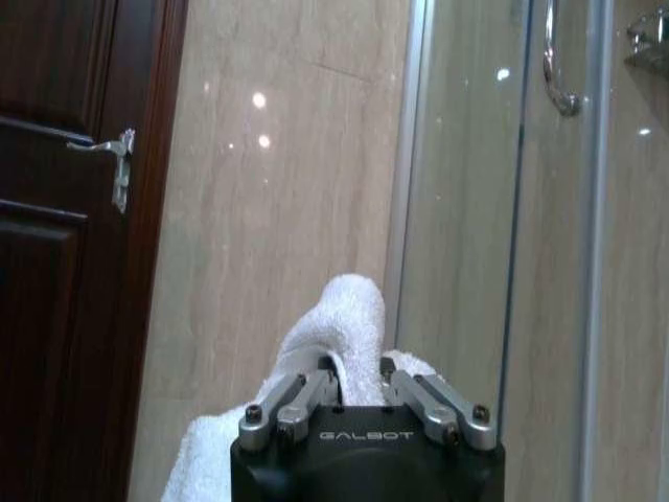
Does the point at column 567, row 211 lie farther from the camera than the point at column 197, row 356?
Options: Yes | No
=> No
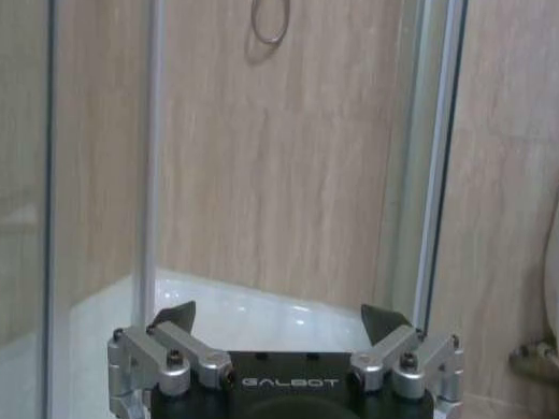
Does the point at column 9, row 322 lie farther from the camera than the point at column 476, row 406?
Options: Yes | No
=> No
